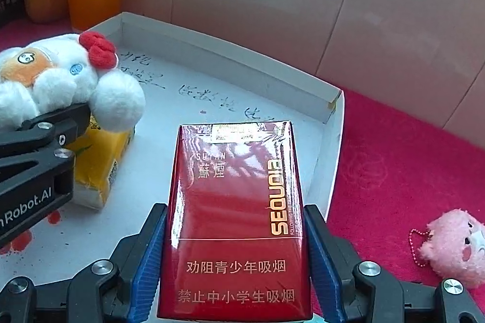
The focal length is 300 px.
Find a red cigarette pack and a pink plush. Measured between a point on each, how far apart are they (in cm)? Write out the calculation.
Red cigarette pack: at (236, 247), depth ≈ 9.8 cm
Pink plush: at (461, 249), depth ≈ 16.2 cm
Gap across the image ≈ 17.3 cm
Depth gap = 16.2 − 9.8 = 6.4 cm
Straight-line distance = √(gap across the image² + depth gap²) = √(17.3² + 6.4²) = 18.4 cm
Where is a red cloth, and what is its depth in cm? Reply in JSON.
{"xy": [405, 171], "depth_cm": 26.1}
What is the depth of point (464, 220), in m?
0.176
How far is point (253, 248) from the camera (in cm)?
9.7
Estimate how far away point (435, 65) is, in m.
0.285
